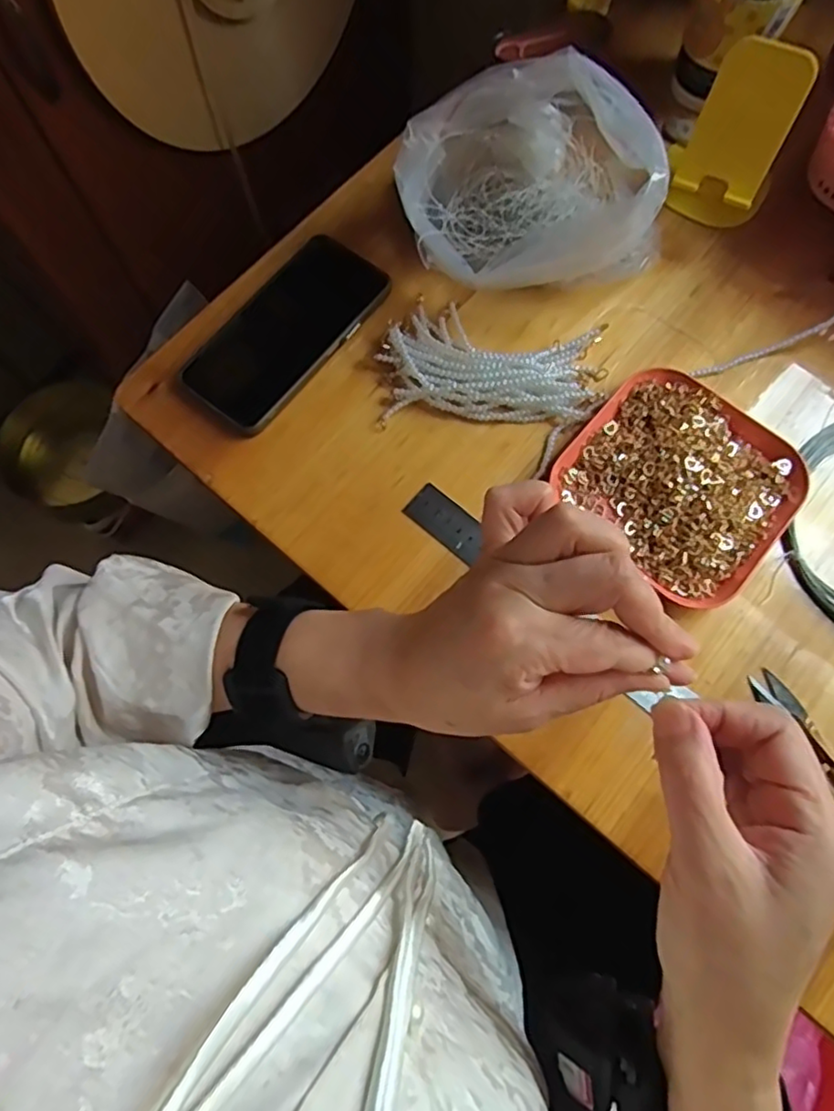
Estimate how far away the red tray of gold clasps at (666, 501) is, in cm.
43.2
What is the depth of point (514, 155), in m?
0.380
